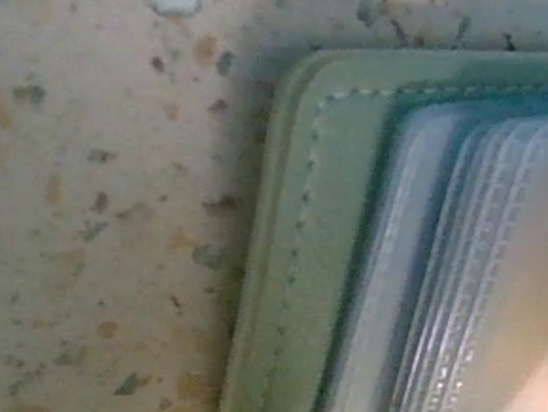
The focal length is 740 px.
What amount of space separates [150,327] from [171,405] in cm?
1.1

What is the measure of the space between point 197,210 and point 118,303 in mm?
12

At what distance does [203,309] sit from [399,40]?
34 millimetres

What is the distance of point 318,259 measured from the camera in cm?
7.8

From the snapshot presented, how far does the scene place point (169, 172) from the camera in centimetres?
6.7

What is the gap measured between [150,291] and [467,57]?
4.1cm

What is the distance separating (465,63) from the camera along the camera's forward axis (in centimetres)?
8.0

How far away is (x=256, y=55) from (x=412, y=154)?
21 mm

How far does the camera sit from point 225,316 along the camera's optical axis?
0.078 metres

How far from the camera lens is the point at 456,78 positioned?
0.080 metres

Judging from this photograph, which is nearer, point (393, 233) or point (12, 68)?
point (12, 68)

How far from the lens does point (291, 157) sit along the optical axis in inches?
2.79

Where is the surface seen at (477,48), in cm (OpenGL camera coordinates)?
(2.2, 1.7, -8.2)

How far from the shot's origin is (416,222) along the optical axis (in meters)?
0.082

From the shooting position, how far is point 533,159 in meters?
0.085

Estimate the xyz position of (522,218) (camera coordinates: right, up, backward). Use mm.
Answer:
(30, -2, -88)

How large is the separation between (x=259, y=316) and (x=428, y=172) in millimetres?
24

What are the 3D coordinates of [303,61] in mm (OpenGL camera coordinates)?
(3, 13, -69)

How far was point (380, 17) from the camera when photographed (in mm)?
73

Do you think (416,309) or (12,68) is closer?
(12,68)

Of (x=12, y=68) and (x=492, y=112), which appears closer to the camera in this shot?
(x=12, y=68)
